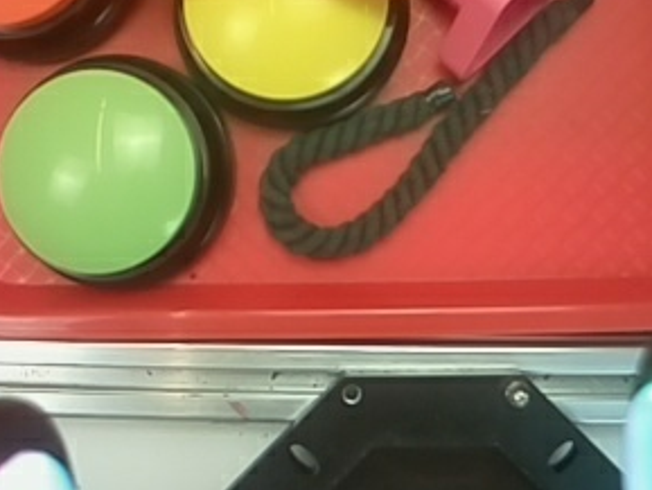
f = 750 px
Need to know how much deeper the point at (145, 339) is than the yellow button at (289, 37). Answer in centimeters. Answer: Roughly 3.8 cm
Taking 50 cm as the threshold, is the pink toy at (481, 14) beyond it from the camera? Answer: No
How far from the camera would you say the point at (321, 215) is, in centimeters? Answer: Roughly 28.2 cm
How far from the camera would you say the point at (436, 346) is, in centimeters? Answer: Roughly 28.0 cm
